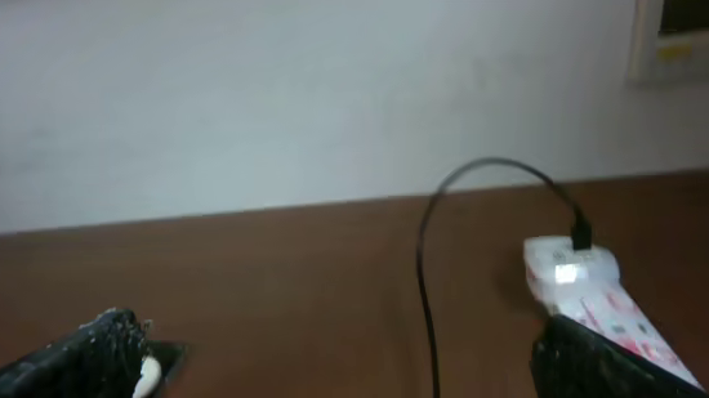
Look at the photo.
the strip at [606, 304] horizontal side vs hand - right
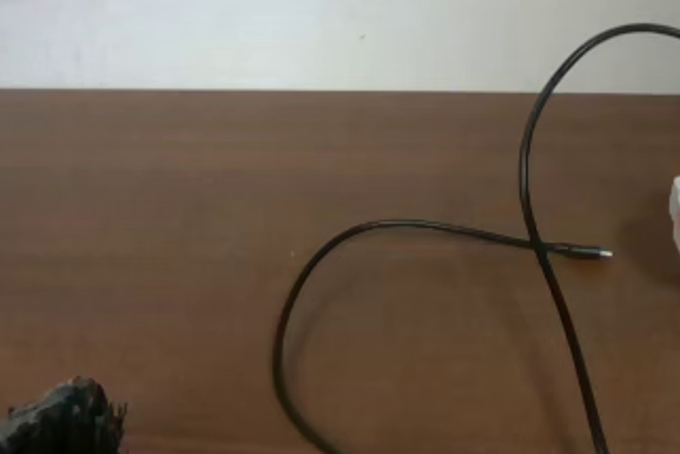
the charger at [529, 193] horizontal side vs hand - right
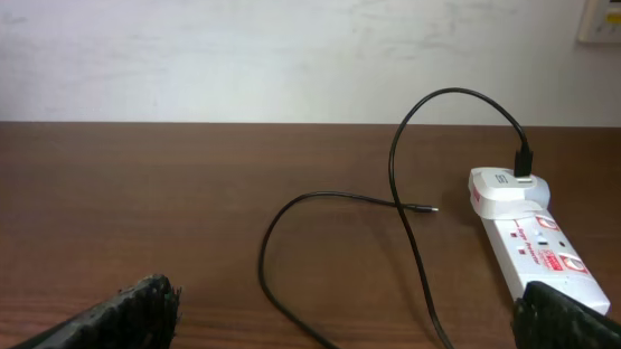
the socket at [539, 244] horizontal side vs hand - right
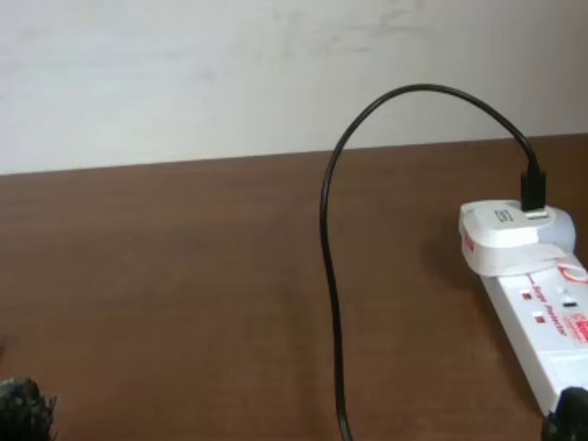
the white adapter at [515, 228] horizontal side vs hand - right
